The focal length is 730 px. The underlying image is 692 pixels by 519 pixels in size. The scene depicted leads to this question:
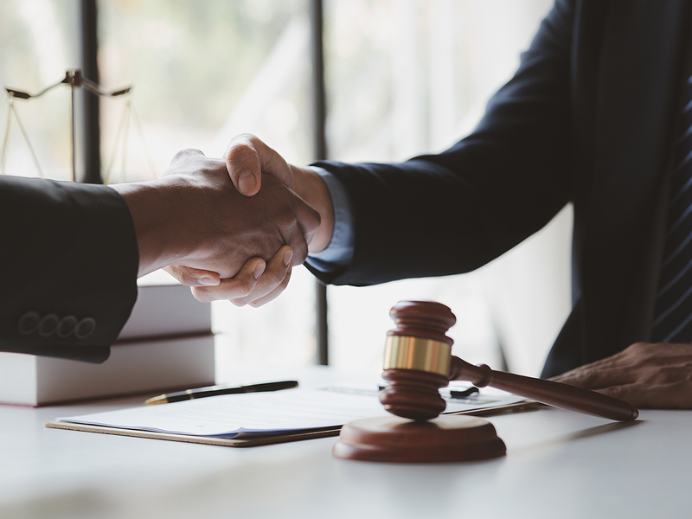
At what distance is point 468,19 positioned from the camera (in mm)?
4238

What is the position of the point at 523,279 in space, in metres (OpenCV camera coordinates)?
(0.88, 0.10, 3.61)

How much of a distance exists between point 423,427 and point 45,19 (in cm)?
312

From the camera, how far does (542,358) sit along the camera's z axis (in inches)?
133

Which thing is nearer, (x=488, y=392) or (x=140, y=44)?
(x=488, y=392)

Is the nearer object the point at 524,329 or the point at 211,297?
the point at 211,297

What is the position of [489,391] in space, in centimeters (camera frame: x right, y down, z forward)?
(21, 19, 105)

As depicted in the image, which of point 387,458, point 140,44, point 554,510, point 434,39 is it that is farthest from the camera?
point 434,39

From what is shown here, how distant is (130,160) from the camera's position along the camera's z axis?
3.55 metres

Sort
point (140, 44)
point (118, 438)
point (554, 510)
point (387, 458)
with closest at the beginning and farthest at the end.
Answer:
point (554, 510) → point (387, 458) → point (118, 438) → point (140, 44)

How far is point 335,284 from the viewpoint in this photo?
126 centimetres

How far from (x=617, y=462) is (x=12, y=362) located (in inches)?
31.4

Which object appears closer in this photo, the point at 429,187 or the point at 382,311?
the point at 429,187

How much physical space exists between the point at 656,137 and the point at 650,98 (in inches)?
3.3

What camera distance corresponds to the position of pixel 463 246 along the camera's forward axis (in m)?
1.38

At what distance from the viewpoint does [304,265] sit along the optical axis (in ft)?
4.25

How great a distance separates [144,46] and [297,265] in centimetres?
275

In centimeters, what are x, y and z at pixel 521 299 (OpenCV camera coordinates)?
(86, 20, 358)

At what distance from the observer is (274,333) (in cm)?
411

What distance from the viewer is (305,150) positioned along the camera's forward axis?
422 cm

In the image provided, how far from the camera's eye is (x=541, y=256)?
3456 millimetres

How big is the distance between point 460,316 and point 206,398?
3.38 meters

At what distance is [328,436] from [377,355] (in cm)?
372
